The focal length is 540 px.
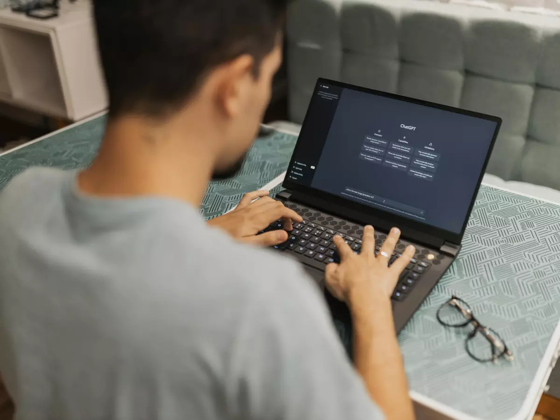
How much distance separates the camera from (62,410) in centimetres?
59

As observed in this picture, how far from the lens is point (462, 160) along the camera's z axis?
38.6 inches

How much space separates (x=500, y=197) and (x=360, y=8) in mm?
744

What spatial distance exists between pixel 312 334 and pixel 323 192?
0.61m

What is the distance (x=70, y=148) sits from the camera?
1.41 meters

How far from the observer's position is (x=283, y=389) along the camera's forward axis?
491 mm

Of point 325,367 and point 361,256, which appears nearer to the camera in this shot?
point 325,367

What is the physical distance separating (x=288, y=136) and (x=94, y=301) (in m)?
1.03

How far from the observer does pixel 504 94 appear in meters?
1.46

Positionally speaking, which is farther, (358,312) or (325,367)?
(358,312)

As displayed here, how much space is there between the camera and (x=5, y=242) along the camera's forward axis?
0.61m

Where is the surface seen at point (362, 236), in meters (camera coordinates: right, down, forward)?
(0.15, 0.05, 0.98)

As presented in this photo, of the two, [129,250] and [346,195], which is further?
[346,195]

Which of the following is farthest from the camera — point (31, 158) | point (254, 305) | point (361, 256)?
point (31, 158)

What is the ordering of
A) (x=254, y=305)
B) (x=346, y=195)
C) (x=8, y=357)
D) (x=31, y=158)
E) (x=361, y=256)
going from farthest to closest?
(x=31, y=158) > (x=346, y=195) > (x=361, y=256) > (x=8, y=357) > (x=254, y=305)

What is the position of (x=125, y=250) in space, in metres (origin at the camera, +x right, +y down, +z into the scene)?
(-0.15, 0.04, 0.51)

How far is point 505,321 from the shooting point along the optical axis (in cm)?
84

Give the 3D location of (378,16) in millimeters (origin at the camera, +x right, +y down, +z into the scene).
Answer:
(287, -562, 1564)

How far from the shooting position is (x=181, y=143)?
0.58 m

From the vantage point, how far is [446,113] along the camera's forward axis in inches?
39.6

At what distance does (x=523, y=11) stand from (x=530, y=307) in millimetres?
948

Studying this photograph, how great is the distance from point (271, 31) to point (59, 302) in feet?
1.23

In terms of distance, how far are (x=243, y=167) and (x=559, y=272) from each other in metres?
0.73
